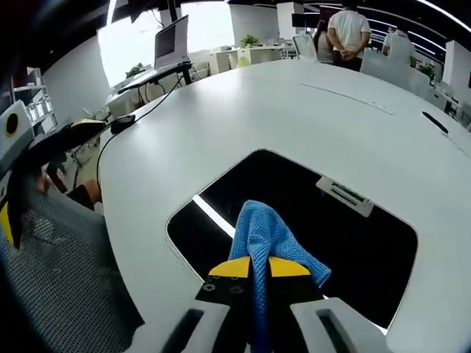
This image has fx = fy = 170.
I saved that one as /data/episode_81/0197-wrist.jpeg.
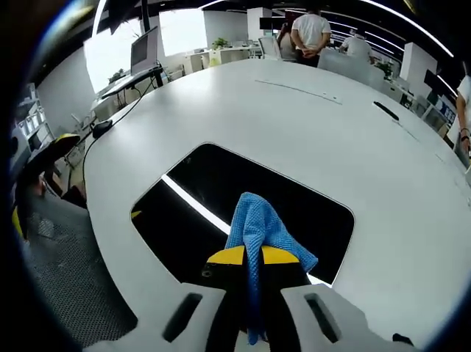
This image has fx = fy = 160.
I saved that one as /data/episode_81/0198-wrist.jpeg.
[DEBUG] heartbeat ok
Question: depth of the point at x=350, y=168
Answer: Approx. 17.9 cm.

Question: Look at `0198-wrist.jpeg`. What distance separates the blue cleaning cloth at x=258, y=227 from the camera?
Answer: Approx. 11.3 cm.

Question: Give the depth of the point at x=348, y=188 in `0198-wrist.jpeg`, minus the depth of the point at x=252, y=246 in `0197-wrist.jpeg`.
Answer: 5.2 cm.

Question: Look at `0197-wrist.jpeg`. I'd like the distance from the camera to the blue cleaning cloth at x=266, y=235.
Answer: Approx. 11.1 cm.

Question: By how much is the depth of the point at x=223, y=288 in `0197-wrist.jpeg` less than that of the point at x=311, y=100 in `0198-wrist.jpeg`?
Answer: 26.2 cm.

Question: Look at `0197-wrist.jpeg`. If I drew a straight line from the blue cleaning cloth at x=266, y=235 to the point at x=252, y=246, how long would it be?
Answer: Approx. 1.3 cm.

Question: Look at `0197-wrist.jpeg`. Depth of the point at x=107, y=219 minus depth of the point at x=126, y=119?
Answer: Approx. -25.3 cm.

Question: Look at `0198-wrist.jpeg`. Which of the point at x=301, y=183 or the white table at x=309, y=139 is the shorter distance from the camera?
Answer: The point at x=301, y=183.

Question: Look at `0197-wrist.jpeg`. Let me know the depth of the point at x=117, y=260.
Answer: Approx. 14.2 cm.

